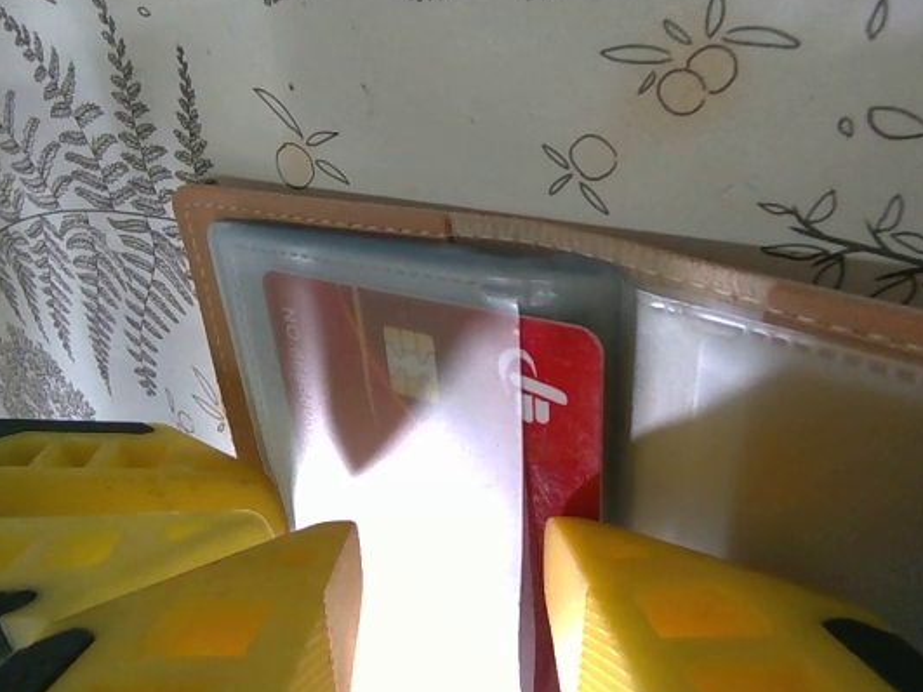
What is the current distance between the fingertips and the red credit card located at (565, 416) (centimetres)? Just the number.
2.4

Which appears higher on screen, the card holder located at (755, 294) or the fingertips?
the card holder located at (755, 294)

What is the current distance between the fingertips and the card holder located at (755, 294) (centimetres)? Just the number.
5.2

